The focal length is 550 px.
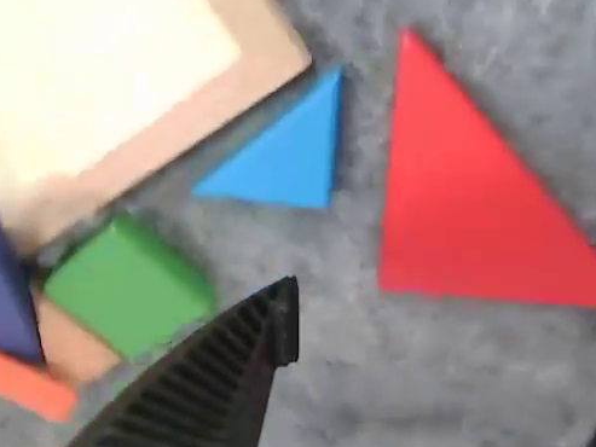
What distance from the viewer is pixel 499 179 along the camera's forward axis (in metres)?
0.127

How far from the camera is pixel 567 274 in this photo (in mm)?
138

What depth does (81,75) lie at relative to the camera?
12.7 centimetres

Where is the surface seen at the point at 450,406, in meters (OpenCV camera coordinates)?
(0.048, 0.057, 0.173)

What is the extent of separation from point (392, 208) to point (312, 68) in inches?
1.53

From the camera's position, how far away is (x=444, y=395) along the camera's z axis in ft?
0.562

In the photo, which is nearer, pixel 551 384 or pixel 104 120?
pixel 104 120

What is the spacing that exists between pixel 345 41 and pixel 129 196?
2.71 inches

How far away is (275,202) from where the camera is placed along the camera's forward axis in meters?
0.133

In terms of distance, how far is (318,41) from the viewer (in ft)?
0.398

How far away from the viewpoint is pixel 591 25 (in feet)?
0.377

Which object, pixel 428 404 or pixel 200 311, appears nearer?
pixel 200 311

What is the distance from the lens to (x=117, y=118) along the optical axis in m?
0.131

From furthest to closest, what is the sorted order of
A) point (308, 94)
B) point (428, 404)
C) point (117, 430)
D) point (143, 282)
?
point (428, 404) > point (143, 282) > point (308, 94) > point (117, 430)

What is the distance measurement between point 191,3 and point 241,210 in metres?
0.053

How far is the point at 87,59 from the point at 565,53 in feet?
0.350

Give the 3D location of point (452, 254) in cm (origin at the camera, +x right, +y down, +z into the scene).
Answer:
(3.9, 0.8, 13.9)

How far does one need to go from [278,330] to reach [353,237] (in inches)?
1.68

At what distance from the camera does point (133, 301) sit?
151mm

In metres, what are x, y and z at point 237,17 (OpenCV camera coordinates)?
(-0.012, -0.042, 0.111)

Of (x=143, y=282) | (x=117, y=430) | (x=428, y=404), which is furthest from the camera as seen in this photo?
(x=428, y=404)

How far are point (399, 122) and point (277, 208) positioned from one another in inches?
1.59

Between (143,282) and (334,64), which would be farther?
(143,282)
